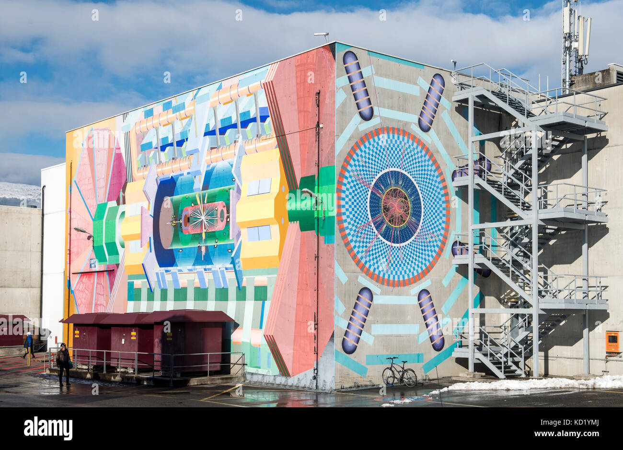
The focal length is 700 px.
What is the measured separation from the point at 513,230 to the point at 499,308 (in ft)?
10.5

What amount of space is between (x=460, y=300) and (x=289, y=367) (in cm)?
759

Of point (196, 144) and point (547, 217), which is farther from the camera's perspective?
point (196, 144)

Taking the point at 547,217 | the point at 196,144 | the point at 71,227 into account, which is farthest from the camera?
the point at 71,227

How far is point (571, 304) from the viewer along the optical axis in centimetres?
2503

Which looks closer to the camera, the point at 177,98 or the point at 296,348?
the point at 296,348

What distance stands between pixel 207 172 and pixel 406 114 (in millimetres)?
8925

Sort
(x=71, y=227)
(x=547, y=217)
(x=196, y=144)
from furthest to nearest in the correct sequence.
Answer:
(x=71, y=227) → (x=196, y=144) → (x=547, y=217)

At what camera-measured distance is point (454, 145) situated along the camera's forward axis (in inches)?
1128

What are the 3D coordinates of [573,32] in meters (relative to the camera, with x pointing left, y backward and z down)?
(-12.97, -34.59, -9.50)

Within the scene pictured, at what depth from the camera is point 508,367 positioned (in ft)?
89.4

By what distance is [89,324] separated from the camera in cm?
3144

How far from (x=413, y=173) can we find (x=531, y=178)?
4.44 meters

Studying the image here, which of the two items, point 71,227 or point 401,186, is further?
point 71,227

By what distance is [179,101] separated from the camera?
32.0 metres

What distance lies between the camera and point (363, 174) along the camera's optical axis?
2552cm

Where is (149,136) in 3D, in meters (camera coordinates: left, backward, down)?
(7.80, -33.59, -4.25)

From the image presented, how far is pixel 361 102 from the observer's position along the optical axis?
25.6 meters

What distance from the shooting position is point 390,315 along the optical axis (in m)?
25.8

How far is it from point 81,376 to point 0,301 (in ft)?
64.3

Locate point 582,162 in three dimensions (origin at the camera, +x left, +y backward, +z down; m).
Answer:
(-10.56, -27.27, -2.42)

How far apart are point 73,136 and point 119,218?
26.3 feet

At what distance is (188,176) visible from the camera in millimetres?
31031
